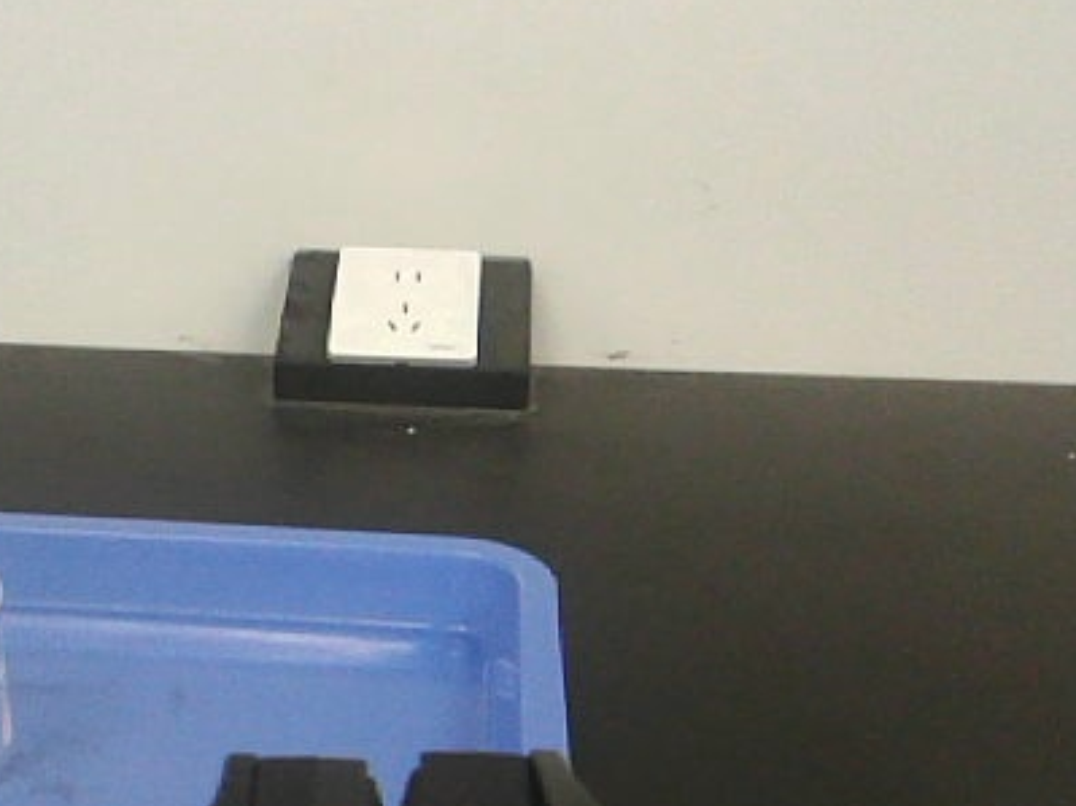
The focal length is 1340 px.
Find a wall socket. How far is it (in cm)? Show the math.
Pixel: (405, 303)
Opposite edges: (334, 304), (479, 308)
Size in pixels = sqrt((479 - 334)^2 + (308 - 304)^2) = 145 px
True size: about 8.6 cm
Depth = focal length * true size / size in pixels = 1340 * 8.6 / 145 = 79.5 cm
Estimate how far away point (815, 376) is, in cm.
82.8
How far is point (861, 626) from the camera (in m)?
0.539
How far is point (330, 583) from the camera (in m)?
0.521
